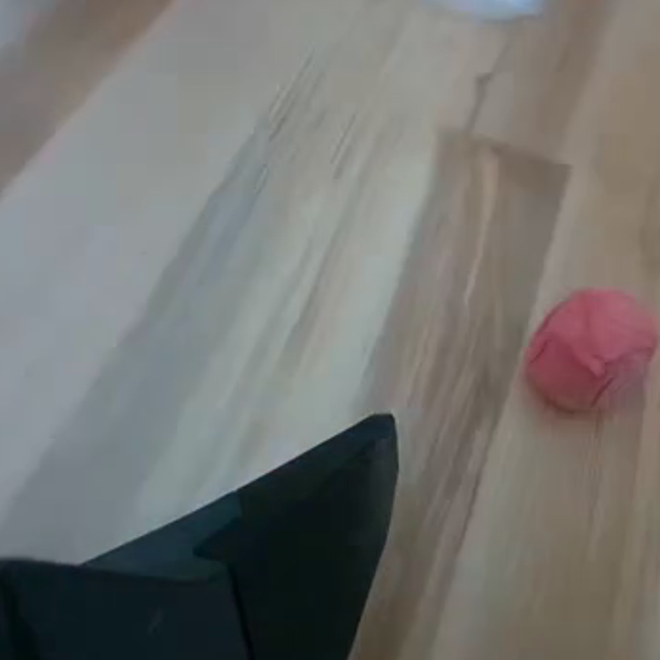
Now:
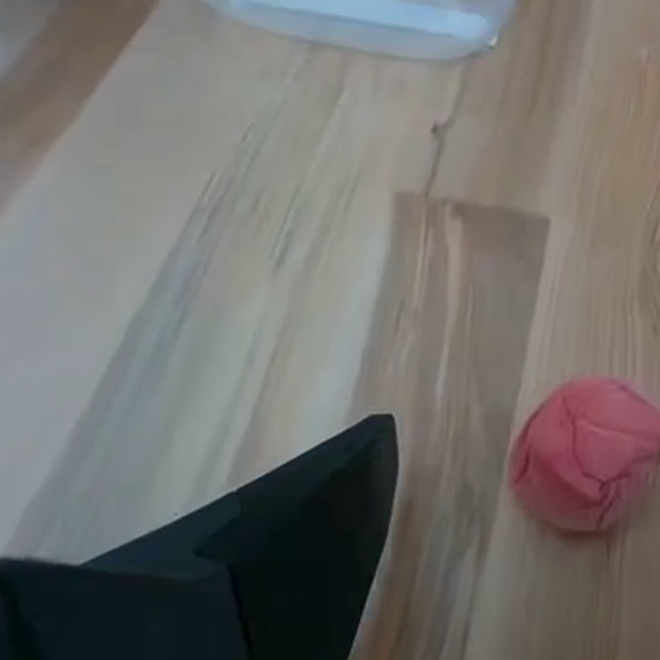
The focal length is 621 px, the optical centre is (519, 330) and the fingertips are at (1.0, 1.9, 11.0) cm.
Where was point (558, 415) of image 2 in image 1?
[577, 310]
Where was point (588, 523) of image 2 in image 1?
[586, 400]
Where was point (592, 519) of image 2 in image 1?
[591, 395]
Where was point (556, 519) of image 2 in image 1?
[559, 396]
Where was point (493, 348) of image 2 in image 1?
[516, 265]
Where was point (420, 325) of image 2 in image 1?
[456, 241]
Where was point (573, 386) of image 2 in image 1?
[588, 291]
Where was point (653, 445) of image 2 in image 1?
[647, 341]
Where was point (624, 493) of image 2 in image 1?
[620, 376]
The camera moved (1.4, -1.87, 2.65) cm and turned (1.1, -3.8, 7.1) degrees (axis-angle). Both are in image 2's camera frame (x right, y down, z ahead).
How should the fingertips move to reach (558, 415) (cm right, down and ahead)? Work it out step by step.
In image 1: (577, 310)
Lens distortion: small
Without the rotation = (577, 310) rotated by (-1.1, 3.8, -7.1) degrees = (617, 312)
Parallax in y = 312 - 415 = -103 px
Pixels from centre = 312 - 330 = -18 px
Depth = (focal length × move down - pixels from centre × move ahead) / parallax = (621 × (-1.87) - (-18) × 2.65) / (-103) = (-1161.27 - (-47.7)) / (-103) = -1113.57 / (-103) = 10.8 cm
Right of the camera = (x - centre x) × depth / focal length = (558 - 519) × 10.8 / 621 = 0.7 cm
Down from the camera = (y - centre y) × depth / focal length = (415 - 330) × 10.8 / 621 = 1.5 cm
Offset = (right, down, depth) - fingertips = (0.7, 1.5, 10.8) - (1.0, 1.9, 11.0) = (-0.3, -0.4, -0.2) cm
Would closing now pinch that exact spot? yes
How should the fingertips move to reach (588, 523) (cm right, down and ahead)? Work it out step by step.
In image 1: (586, 400)
Lens distortion: small
Without the rotation = (586, 400) rotated by (-1.1, 3.8, -7.1) degrees = (637, 401)
Parallax in y = 401 - 523 = -122 px
Pixels from centre = 401 - 330 = 71 px
Depth = (focal length × move down - pixels from centre × move ahead) / parallax = (621 × (-1.87) - 71 × 2.65) / (-122) = (-1161.27 - 188.15) / (-122) = -1349.42 / (-122) = 11.1 cm
Right of the camera = (x - centre x) × depth / focal length = (588 - 519) × 11.1 / 621 = 1.2 cm
Down from the camera = (y - centre y) × depth / focal length = (523 - 330) × 11.1 / 621 = 3.4 cm
Offset = (right, down, depth) - fingertips = (1.2, 3.4, 11.1) - (1.0, 1.9, 11.0) = (0.2, 1.5, 0.1) cm
Would closing now pinch that exact spot? maybe
